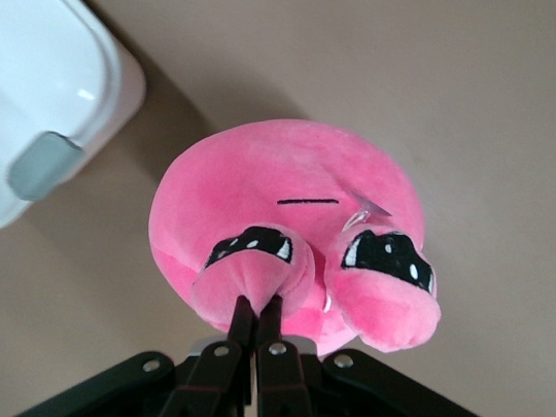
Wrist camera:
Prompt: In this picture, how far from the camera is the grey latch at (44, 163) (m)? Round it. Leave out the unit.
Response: 0.35

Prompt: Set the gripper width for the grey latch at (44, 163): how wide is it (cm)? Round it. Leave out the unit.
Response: 4

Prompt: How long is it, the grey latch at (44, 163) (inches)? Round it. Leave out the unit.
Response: 3

